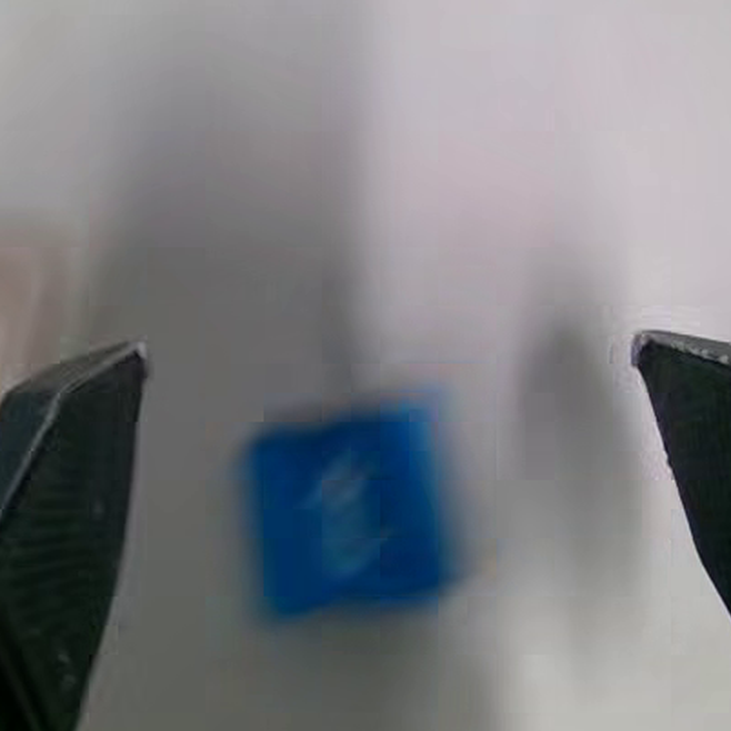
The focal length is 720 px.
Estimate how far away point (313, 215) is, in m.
0.142
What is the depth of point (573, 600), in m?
0.112
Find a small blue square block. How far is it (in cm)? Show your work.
Location: (348, 488)
Endpoints: (253, 517), (441, 497)
Apparent size = sqrt((441 - 253)**2 + (517 - 497)**2) = 189 px
Actual size ~ 3.1 cm
Distance = focal length * actual size / apparent size = 720 * 3.1 / 189 = 11.8 cm
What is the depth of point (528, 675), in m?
0.110
